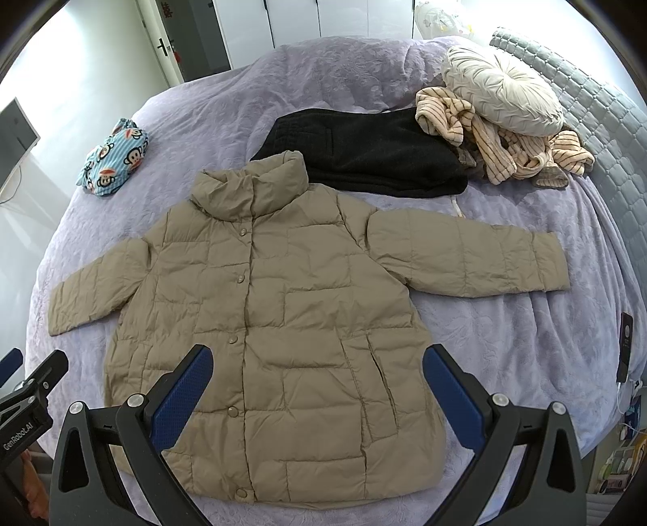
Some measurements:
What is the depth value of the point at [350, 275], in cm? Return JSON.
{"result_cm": 37.1}
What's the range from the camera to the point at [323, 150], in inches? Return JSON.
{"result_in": 18.8}
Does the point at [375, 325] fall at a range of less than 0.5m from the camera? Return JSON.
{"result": true}
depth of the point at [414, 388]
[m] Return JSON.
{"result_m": 0.287}
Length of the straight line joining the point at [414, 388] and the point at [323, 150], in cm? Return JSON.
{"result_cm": 47.1}
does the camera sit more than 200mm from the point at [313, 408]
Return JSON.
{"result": true}
